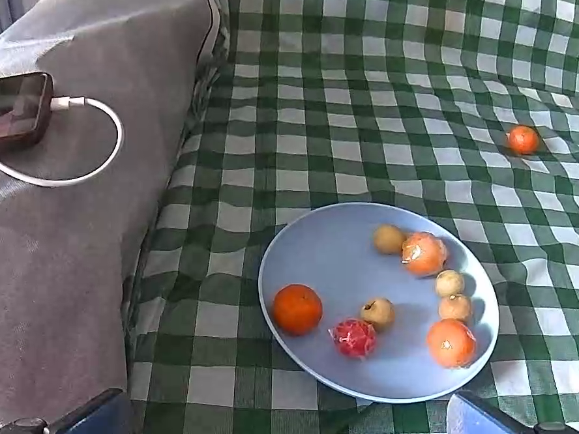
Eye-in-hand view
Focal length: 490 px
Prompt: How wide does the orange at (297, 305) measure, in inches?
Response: 1.4 in

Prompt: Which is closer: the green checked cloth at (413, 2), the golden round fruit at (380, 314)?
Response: the golden round fruit

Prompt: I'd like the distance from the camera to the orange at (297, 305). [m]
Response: 0.347 m

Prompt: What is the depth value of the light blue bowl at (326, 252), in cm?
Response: 40.7 cm

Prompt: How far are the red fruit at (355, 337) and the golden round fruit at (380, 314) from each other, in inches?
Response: 1.3 in

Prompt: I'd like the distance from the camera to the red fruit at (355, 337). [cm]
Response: 33.8 cm

